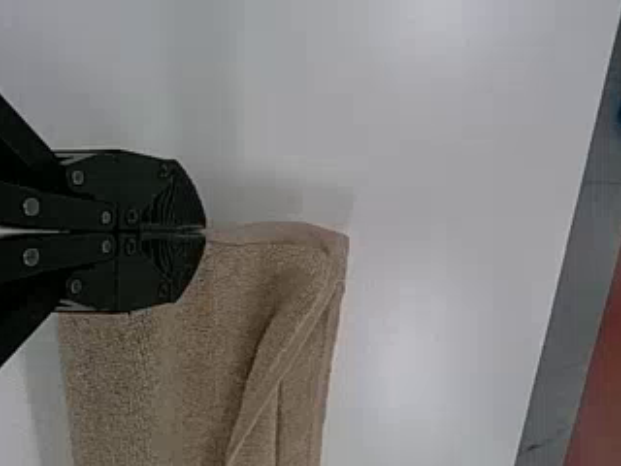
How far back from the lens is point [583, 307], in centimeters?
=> Roughly 175.1 centimeters from the viewpoint.
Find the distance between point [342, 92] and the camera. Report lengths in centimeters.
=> The camera is 24.9 centimeters from point [342, 92].
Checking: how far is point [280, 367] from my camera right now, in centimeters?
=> Its depth is about 25.2 centimeters.
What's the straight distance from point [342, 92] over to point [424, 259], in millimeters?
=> approx 135 millimeters
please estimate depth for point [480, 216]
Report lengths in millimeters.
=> It's about 315 millimeters away.
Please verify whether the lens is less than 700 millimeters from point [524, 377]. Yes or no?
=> yes
